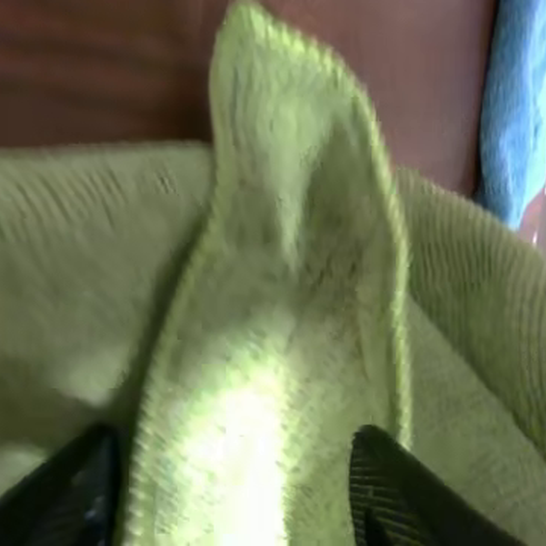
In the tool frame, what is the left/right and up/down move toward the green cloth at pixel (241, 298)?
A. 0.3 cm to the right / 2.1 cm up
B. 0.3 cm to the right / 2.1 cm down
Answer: A. 0.3 cm to the right / 2.1 cm up
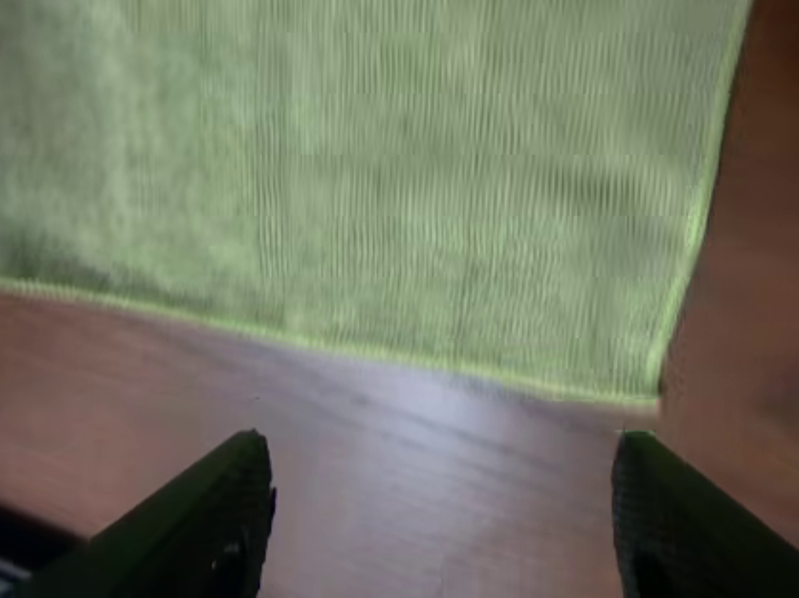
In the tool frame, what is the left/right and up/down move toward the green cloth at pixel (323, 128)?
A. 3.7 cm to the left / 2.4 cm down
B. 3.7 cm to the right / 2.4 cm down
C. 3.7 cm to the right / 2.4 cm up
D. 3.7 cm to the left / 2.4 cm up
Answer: D. 3.7 cm to the left / 2.4 cm up
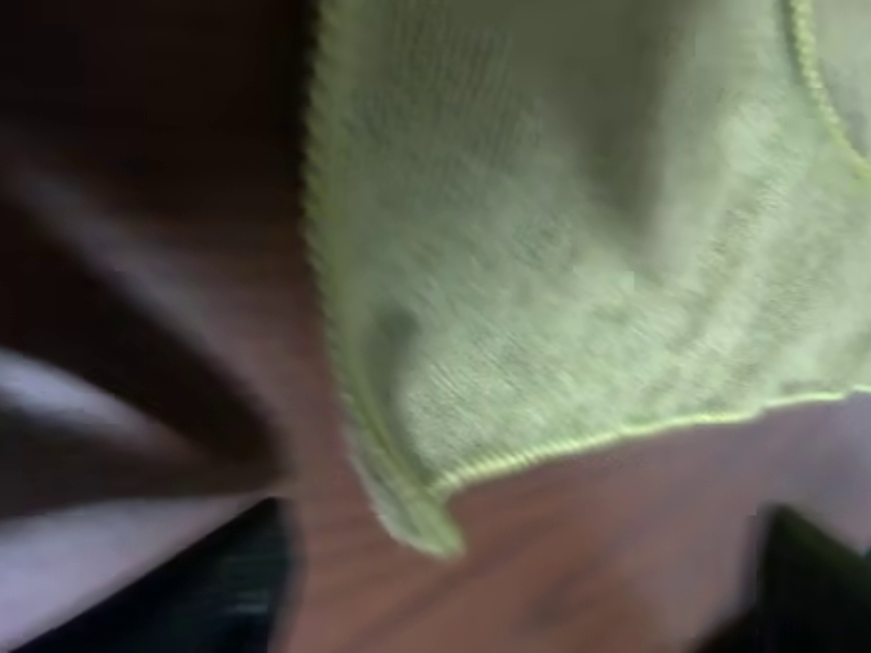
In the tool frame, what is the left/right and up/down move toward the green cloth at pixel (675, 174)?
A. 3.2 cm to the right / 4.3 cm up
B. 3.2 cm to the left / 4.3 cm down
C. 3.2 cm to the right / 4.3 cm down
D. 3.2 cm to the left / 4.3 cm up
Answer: A. 3.2 cm to the right / 4.3 cm up
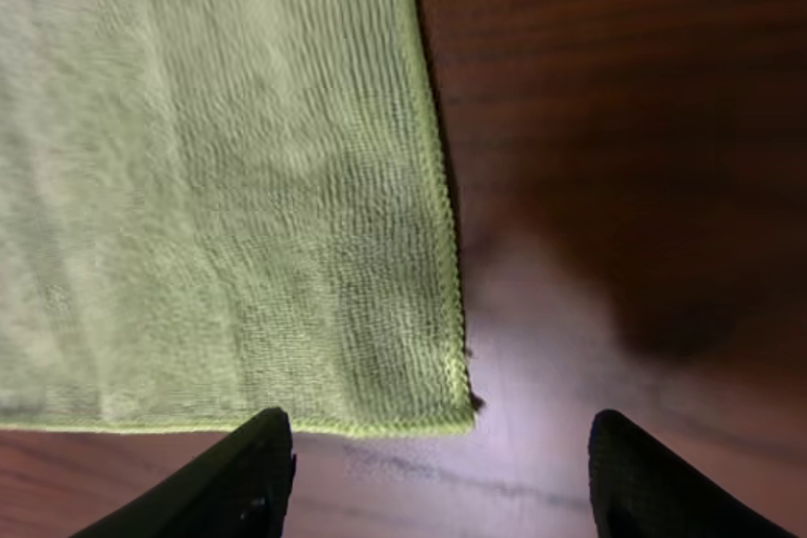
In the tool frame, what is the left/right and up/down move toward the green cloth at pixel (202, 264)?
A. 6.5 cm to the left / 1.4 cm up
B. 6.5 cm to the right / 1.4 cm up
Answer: A. 6.5 cm to the left / 1.4 cm up
